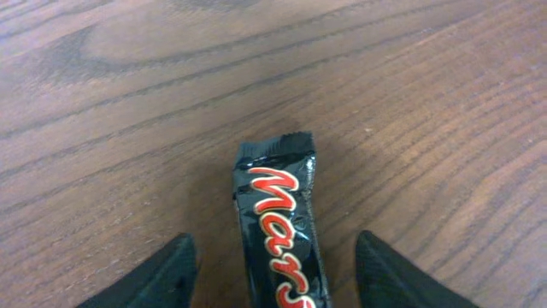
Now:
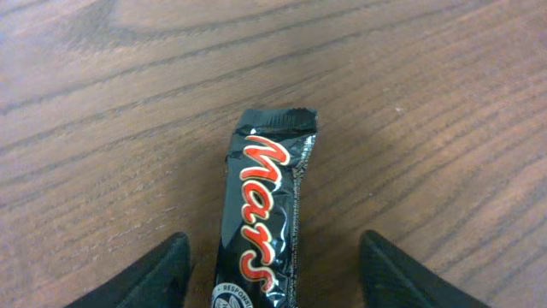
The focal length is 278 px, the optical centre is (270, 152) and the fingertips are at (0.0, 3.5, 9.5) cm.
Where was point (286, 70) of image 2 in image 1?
[259, 97]
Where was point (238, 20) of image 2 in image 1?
[211, 49]
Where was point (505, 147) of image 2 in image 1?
[465, 161]
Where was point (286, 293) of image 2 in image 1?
out of view
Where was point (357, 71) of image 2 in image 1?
[327, 95]
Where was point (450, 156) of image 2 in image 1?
[418, 172]
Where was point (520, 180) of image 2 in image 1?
[481, 190]
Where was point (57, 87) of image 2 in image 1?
[27, 121]
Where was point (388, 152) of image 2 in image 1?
[361, 171]
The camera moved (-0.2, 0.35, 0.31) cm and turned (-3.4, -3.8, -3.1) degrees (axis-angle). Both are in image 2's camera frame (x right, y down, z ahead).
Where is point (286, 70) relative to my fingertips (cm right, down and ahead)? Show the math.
Same point in image 1: (259, 97)
Lens distortion: small
With the camera's turn undone = (259, 97) rotated by (3.4, 3.8, 3.1) degrees = (281, 80)
Shift in y = 80 − 70 = 10 px
Pixels from centre = 80 − 152 = -72 px
Depth = (focal length × move down − pixels from centre × move ahead) ÷ shift = (278 × 0.35 − (-72) × 0.31) ÷ 10 = (97.3 − (-22.32)) ÷ 10 = 119.62 ÷ 10 = 12.0 cm
Right of the camera = (x − centre x) × depth ÷ focal length = (286 − 270) × 12.0 ÷ 278 = 0.7 cm
Down from the camera = (y − centre y) × depth ÷ focal length = (70 − 152) × 12.0 ÷ 278 = -3.5 cm
Offset = (right, down, depth) − fingertips = (0.7, -3.5, 12.0) − (0.0, 3.5, 9.5) = (0.7, -7.0, 2.5) cm
Between the fingers? no
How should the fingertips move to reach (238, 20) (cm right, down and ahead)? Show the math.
Same point in image 1: (211, 49)
Lens distortion: small
With the camera's turn undone = (211, 49) rotated by (3.4, 3.8, 3.1) degrees = (235, 28)
Shift in y = 28 − 20 = 8 px, too small to triangulate
Depth ≈ 14.0 cm
Right of the camera = (x − centre x) × depth ÷ focal length = (238 − 270) × 14.0 ÷ 278 = -1.6 cm
Down from the camera = (y − centre y) × depth ÷ focal length = (20 − 152) × 14.0 ÷ 278 = -6.6 cm
Offset = (right, down, depth) − fingertips = (-1.6, -6.6, 14.0) − (0.0, 3.5, 9.5) = (-1.6, -10.1, 4.5) cm
Between the fingers? no
